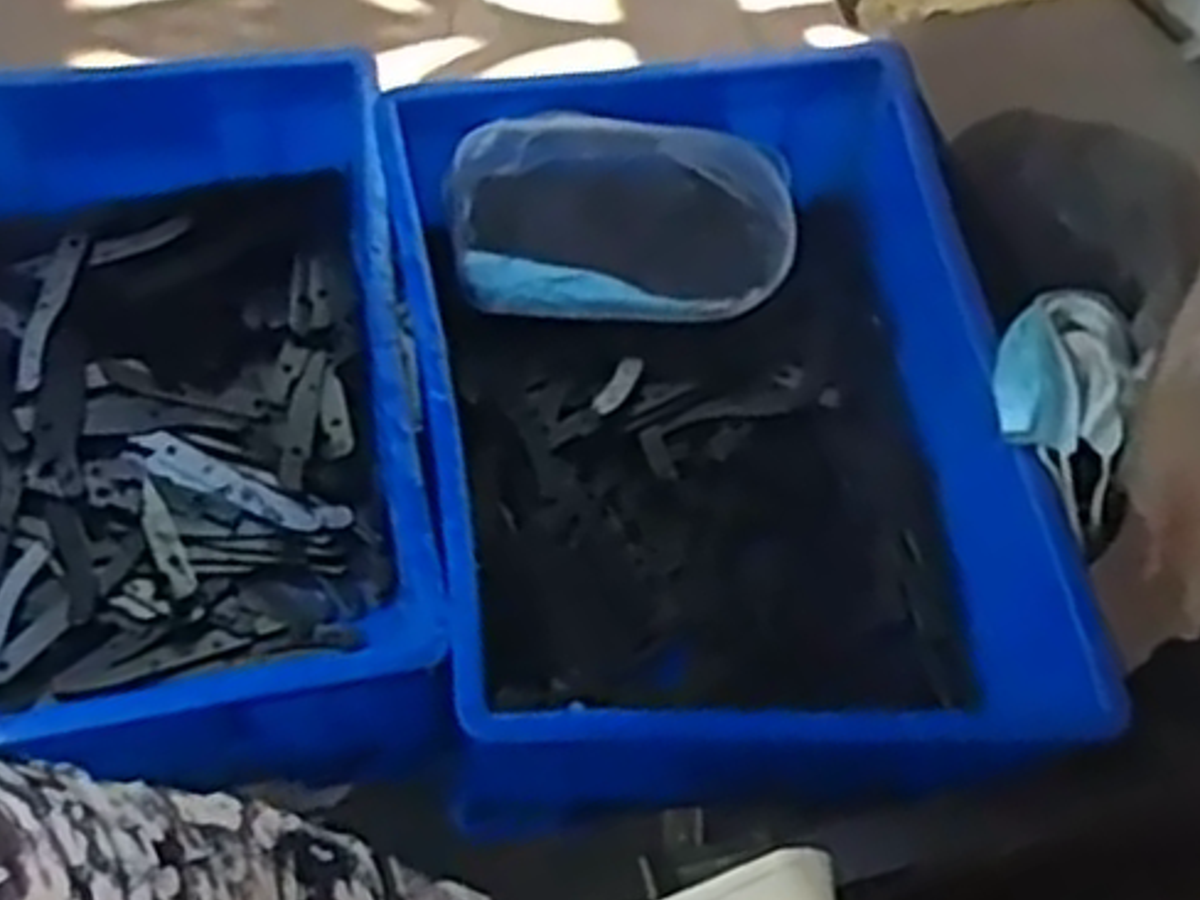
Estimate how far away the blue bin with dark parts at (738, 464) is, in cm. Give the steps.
Edge pixels: (718, 63), (793, 795)
Physical size ≈ 39.2 cm
Size in pixels = √((793 - 718)² + (795 - 63)²) = 736 px
Focal length ≈ 1470 px
Distance = focal length · physical size / size in pixels = 1470 · 39.2 / 736 = 78.3 cm
